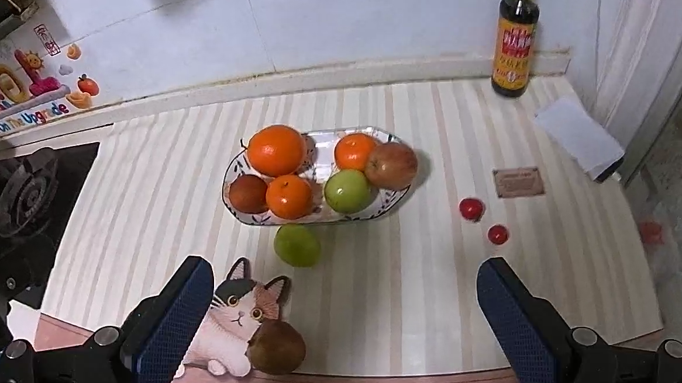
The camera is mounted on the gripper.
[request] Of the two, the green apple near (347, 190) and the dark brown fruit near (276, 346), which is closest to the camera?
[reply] the dark brown fruit
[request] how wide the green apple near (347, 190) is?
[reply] 0.057 meters
